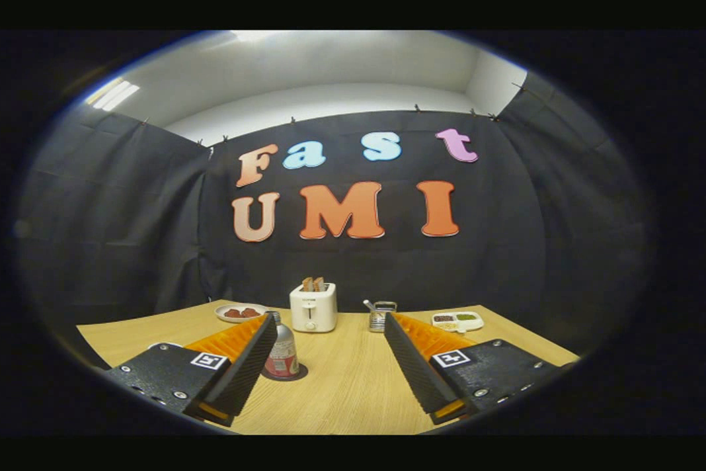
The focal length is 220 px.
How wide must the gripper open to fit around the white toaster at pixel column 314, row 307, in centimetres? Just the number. 15.2
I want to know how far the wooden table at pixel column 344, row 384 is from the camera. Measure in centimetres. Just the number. 36.1
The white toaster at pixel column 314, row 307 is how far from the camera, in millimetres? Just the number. 663
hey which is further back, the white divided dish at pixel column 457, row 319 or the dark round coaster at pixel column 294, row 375 white divided dish
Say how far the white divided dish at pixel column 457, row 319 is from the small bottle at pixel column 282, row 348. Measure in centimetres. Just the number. 61.6
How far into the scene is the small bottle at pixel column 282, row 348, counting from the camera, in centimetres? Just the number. 38.0
